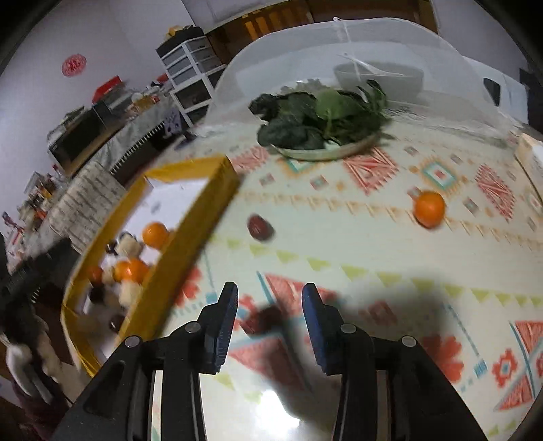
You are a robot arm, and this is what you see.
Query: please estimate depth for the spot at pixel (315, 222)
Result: The depth is 7.7 inches.
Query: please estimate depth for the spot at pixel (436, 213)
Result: The depth is 5.1 inches.
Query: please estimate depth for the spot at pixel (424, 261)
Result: The depth is 5.3 inches.
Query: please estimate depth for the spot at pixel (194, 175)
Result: The depth is 12.2 inches.
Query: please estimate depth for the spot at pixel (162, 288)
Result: The depth is 7.1 inches.
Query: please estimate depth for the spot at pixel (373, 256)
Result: The depth is 6.1 inches.
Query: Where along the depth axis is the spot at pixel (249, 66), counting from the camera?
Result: The spot at pixel (249, 66) sits about 14.6 inches away.
